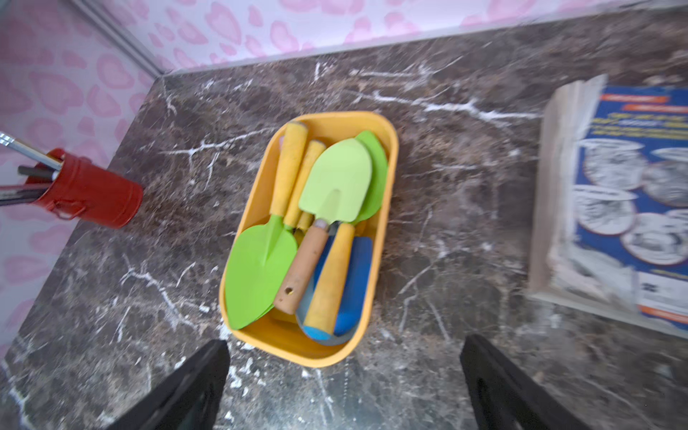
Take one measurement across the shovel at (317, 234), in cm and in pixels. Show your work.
Real size: about 18.9 cm
Edges: (288, 313), (354, 139)
Apparent size = sqrt((354 - 288)^2 + (313 - 139)^2) = 186 px
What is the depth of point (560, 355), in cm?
20.2
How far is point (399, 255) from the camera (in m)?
0.27
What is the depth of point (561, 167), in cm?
22.0
